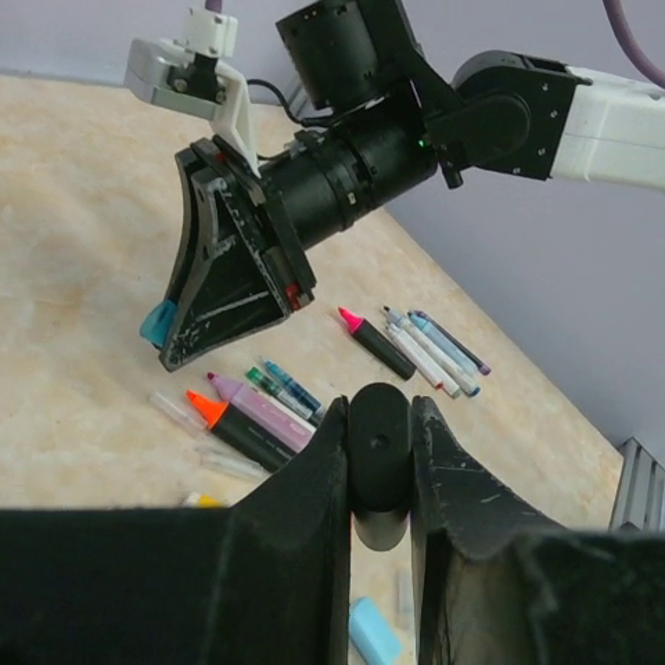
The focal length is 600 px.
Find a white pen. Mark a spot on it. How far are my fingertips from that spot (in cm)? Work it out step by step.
Where the fingertips would meet: at (386, 410), depth ~ 14.9 cm
White pen: at (435, 374), depth ~ 63.0 cm
Forward = object depth - fingertip depth = 63.0 - 14.9 = 48.1 cm
Right of the fingertips ~ 5.1 cm
Down from the fingertips ~ 2.5 cm
Straight-line distance = sqrt(forward**2 + right**2 + down**2) = sqrt(48.1**2 + 5.1**2 + 2.5**2) = 48.4 cm
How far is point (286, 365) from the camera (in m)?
0.51
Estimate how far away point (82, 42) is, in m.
0.60
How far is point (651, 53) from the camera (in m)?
0.73
